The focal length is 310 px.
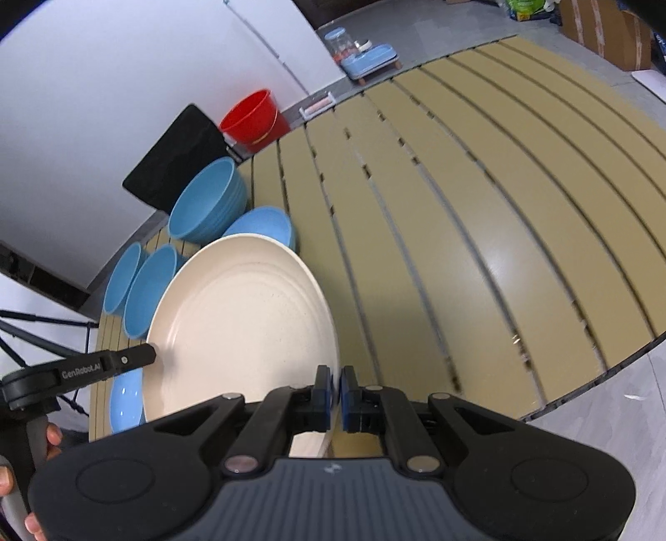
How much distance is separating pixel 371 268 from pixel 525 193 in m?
0.175

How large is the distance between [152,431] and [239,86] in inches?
69.35

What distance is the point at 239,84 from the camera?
1.285 metres

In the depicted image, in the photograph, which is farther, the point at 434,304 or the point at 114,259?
the point at 114,259

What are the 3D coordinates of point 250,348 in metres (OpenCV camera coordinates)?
(-0.054, 0.031, 0.190)

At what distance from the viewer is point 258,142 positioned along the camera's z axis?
4.432 ft

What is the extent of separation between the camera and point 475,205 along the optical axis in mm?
270

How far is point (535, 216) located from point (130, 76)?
73.22 inches

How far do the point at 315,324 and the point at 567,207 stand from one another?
0.254m

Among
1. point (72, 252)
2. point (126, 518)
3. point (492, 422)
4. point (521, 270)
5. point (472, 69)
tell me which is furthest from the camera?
point (72, 252)

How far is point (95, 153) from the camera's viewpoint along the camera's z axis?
1335mm

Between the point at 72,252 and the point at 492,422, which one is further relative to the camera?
the point at 72,252

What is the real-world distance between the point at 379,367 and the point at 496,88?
0.406m

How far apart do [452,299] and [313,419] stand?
193mm

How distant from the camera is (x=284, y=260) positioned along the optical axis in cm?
17.7

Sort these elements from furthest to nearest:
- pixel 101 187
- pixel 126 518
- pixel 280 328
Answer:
pixel 101 187
pixel 280 328
pixel 126 518

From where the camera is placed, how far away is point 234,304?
0.662 ft

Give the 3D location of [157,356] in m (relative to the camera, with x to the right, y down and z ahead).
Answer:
(-0.139, 0.044, 0.211)

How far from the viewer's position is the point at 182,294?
21.6 cm

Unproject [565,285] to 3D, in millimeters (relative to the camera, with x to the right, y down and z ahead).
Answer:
(190, -13, 205)

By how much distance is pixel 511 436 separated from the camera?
60 millimetres

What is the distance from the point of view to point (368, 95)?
17.30 inches

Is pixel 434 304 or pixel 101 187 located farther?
pixel 101 187
